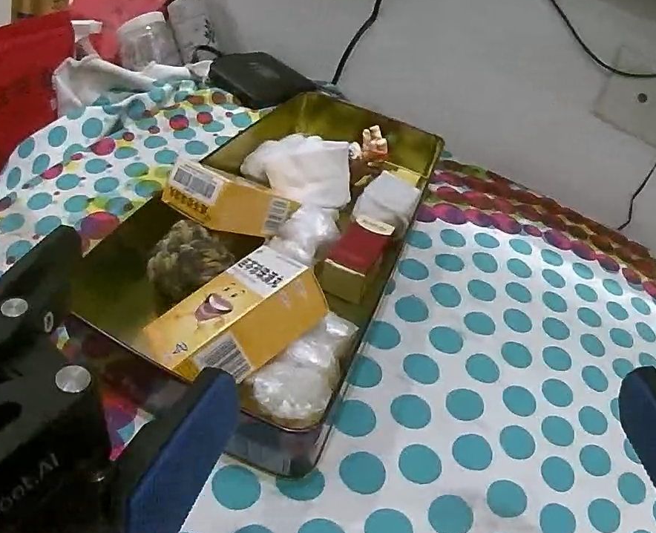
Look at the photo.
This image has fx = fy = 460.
Prompt: Which is nearer to us in this shot, pixel x=243, y=393 or pixel x=443, y=174?
Response: Pixel x=243, y=393 is nearer.

Prompt: Next, the distance between pixel x=450, y=421 and pixel x=243, y=393.
Response: Looks like 12.4 cm.

Prompt: Please compare pixel x=622, y=14 and pixel x=450, y=421 and say which is nearer to the camera.
Response: The closer one is pixel x=450, y=421.

Prompt: Measure the straight-line distance from pixel x=358, y=174 to pixel x=443, y=174.
Response: approx 13.1 cm

Prompt: Distance to pixel x=487, y=99 exceeds distance to pixel x=358, y=174 by how much?
Response: Around 7.9 cm deeper.

Prompt: How far away does pixel x=417, y=308 sit from the point where this was shot?
Response: I'd estimate 32.3 cm.

Prompt: Please estimate how far pixel x=487, y=99 lies from pixel x=622, y=14.
Response: The distance is about 18.8 cm.

